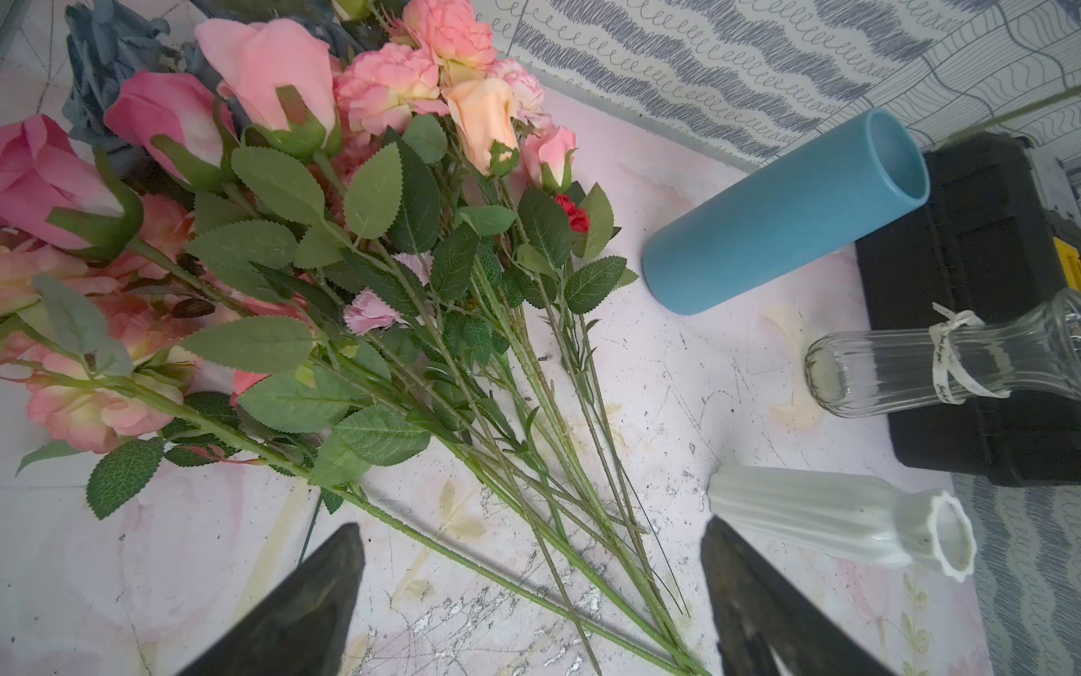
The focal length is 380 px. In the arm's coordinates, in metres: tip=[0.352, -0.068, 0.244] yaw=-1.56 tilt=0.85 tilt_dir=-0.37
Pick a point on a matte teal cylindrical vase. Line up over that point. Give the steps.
Matte teal cylindrical vase: pixel (846, 184)
Where the gripper would land: (419, 483)
Offset right in the picture: about 0.238 m
Offset up in the picture: about 0.180 m
Picture right, in the arm's axes = (cos(yaw), sin(yaw)) = (cos(-1.56), sin(-1.56)) = (0.011, -1.000)
Picture up, in the arm's axes = (-sin(yaw), cos(yaw)) = (1.000, 0.011)
Move = offset right * picture right + offset up * picture up = 0.238 * (0.011, -1.000) + 0.180 * (1.000, 0.011) = (0.183, -0.236) m
New position = tip + move = (0.352, -0.068) + (0.183, -0.236) = (0.535, -0.304) m
Distance to move = sqrt(0.183^2 + (-0.236)^2) = 0.299 m
Lined up already (within 0.02 m)? 0.299 >= 0.02, so no
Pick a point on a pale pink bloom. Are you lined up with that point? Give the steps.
Pale pink bloom: pixel (388, 88)
Where the gripper would land: (419, 483)
Offset right in the picture: about -0.051 m
Offset up in the picture: about 0.211 m
Picture right, in the arm's axes = (cos(yaw), sin(yaw)) = (cos(-1.56), sin(-1.56)) = (0.011, -1.000)
Picture up, in the arm's axes = (-sin(yaw), cos(yaw)) = (1.000, 0.011)
Move = offset right * picture right + offset up * picture up = -0.051 * (0.011, -1.000) + 0.211 * (1.000, 0.011) = (0.210, 0.053) m
New position = tip + move = (0.352, -0.068) + (0.210, 0.053) = (0.562, -0.015) m
Distance to move = sqrt(0.210^2 + 0.053^2) = 0.217 m
Lined up (within 0.02 m)? 0.217 >= 0.02, so no
